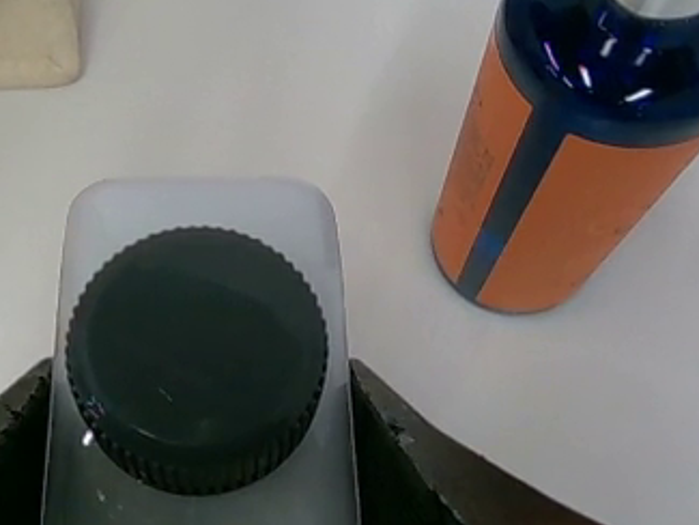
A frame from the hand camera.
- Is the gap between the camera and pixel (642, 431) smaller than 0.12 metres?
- no
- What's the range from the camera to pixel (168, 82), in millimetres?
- 327 millimetres
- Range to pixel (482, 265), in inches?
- 10.3 inches
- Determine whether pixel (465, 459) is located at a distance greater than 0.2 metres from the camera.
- no
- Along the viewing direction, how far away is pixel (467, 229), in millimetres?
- 254 millimetres
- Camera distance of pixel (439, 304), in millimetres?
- 299 millimetres
